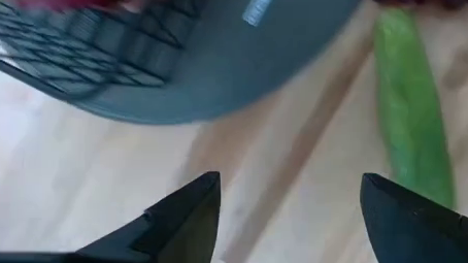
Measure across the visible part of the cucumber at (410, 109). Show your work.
Actual size ≈ 3.9 cm
Endpoints: (379, 115), (439, 104)
Size in the image = sqrt((439 - 379)^2 + (115 - 104)^2) = 61 px
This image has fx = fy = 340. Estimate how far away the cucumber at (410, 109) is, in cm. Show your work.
Depth = focal length * actual size / size in the image = 340 * 3.9 / 61 = 21.7 cm
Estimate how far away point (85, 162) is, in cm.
28.0
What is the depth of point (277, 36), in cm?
26.5
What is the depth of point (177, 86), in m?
0.272
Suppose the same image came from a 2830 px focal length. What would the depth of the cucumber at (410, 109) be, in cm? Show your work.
Depth = focal length * actual size / size in the image = 2830 * 3.9 / 61 = 180.9 cm
